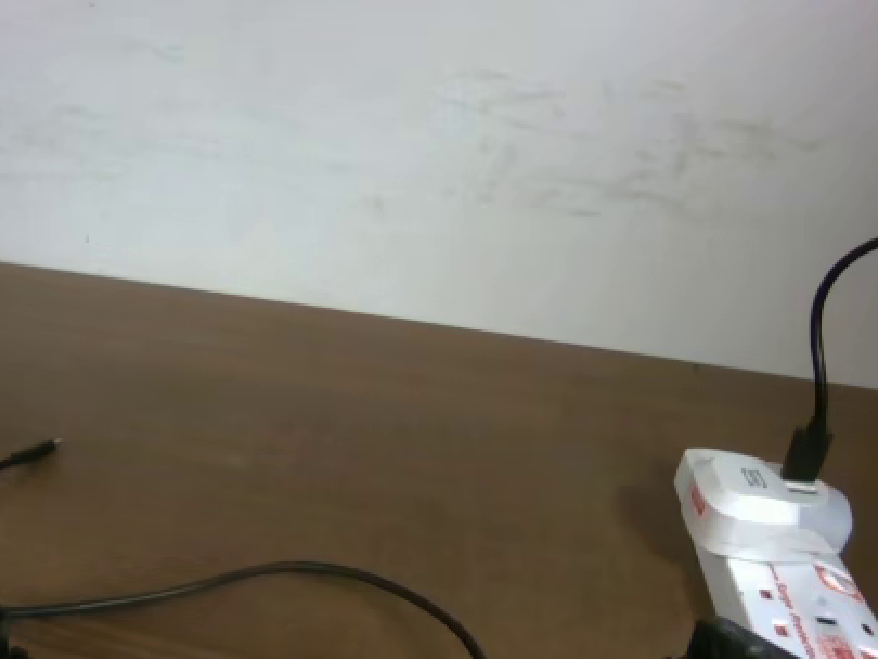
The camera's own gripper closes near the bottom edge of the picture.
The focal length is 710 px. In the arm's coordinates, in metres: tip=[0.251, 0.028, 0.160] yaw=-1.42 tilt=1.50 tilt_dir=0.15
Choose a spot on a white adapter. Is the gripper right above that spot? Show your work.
White adapter: at (770, 530)
Spot straight below the gripper: below the image
Gap right in the image: about 0.207 m
Gap up in the image: about 0.195 m
Image right, in the arm's axes = (cos(yaw), sin(yaw)) = (cos(-1.42), sin(-1.42)) = (0.150, -0.989)
Image up, in the arm's axes = (-sin(yaw), cos(yaw)) = (0.989, 0.150)
Move = gap right * image right + gap up * image up = 0.207 * (0.150, -0.989) + 0.195 * (0.989, 0.150) = (0.224, -0.175) m
Target = tip + move = (0.251, 0.028) + (0.224, -0.175) = (0.475, -0.147) m
Distance to move = sqrt(0.224^2 + (-0.175)^2) = 0.284 m
Lined up (within 0.02 m)? 0.284 >= 0.02, so no
